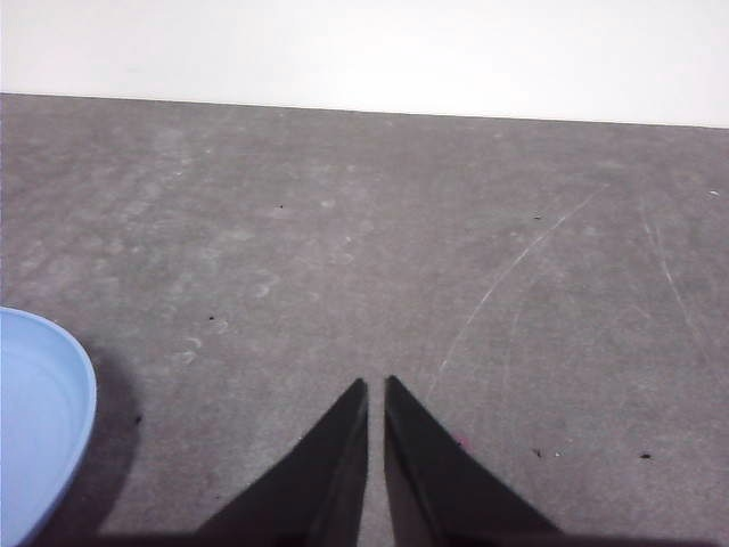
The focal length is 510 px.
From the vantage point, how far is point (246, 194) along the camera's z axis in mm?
477

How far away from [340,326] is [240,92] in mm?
492

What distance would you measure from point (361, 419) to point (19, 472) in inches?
8.22

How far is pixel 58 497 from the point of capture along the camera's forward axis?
7.67 inches

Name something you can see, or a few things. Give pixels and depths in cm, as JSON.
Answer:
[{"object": "blue plate", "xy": [41, 422], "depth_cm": 25.2}]

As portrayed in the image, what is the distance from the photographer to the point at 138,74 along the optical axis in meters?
0.691

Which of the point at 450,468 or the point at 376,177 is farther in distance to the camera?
the point at 376,177

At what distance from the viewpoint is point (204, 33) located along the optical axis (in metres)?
0.660

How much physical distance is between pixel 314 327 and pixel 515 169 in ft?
1.108

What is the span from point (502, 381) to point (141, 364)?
0.204m

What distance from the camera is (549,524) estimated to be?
0.069 metres

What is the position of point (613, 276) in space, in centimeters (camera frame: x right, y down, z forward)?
(18.1, 0.3, 38.9)

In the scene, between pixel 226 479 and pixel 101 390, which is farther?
pixel 101 390

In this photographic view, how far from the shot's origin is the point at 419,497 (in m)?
0.076

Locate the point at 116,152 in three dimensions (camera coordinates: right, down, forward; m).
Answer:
(-0.271, -0.127, 0.545)

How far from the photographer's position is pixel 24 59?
0.682 m

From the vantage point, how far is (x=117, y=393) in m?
0.273

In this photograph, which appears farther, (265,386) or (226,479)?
(265,386)
